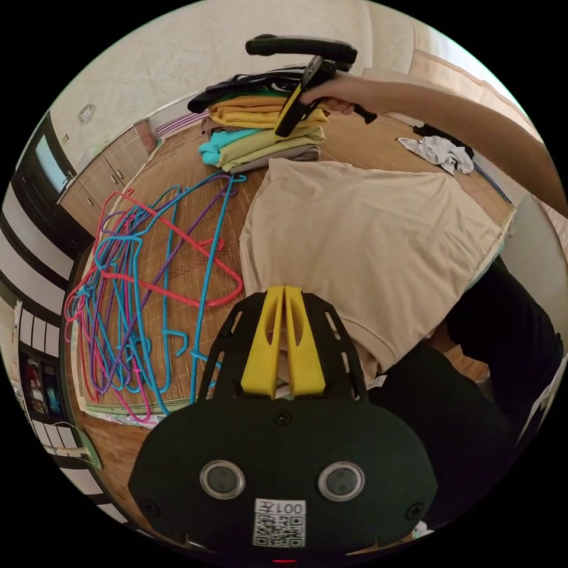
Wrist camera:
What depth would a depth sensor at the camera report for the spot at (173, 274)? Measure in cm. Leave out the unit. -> 21.8
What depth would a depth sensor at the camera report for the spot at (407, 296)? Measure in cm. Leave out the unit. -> 14.6
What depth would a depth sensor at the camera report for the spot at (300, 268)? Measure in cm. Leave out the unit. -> 17.8
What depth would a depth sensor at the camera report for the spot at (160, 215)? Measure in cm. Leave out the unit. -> 22.3
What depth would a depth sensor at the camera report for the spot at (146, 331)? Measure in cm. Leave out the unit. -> 18.2
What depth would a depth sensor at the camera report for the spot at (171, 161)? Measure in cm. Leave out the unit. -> 50.1
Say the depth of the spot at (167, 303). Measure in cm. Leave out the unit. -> 19.7
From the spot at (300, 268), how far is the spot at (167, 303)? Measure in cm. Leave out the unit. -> 18.5
